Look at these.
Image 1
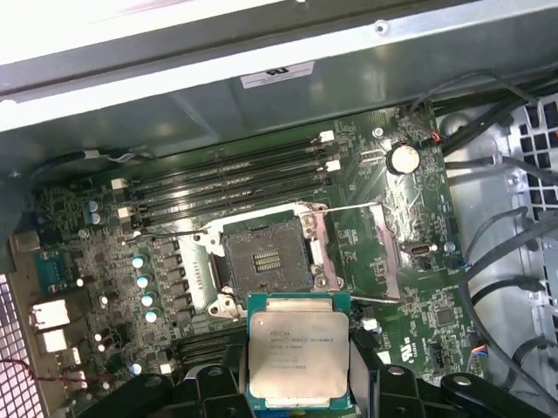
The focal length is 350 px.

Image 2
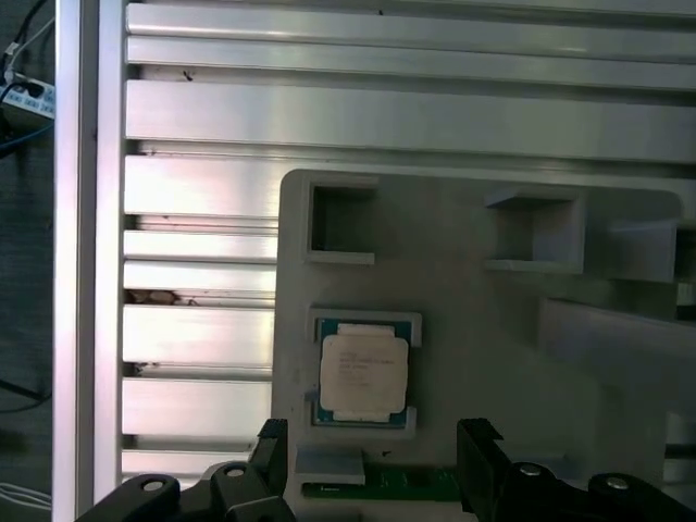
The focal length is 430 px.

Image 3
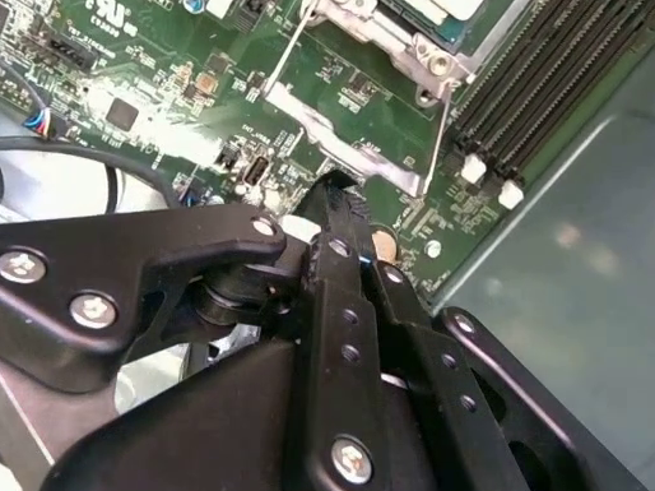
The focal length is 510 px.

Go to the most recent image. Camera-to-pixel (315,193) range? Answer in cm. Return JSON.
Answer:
{"value_cm": 16.4}
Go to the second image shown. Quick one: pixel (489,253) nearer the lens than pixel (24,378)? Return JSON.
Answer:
{"value": true}
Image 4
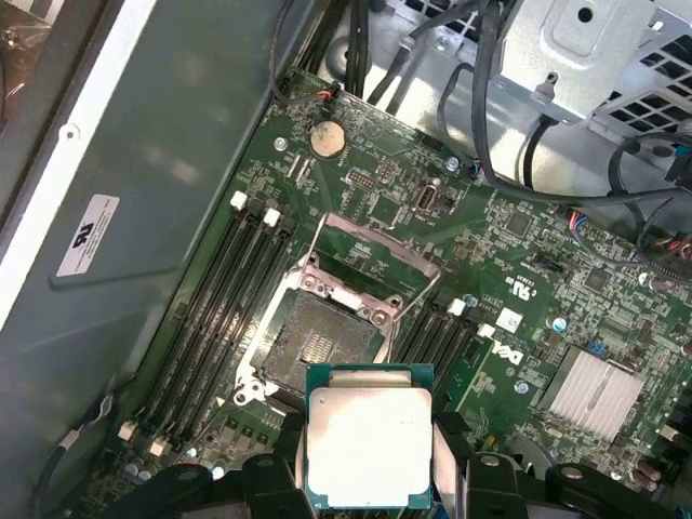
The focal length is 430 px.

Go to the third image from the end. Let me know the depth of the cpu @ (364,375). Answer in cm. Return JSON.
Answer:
{"value_cm": 21.3}
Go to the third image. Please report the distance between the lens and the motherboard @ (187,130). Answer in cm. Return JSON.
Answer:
{"value_cm": 21.0}
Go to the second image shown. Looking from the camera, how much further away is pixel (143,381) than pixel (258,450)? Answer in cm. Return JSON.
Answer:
{"value_cm": 11.1}
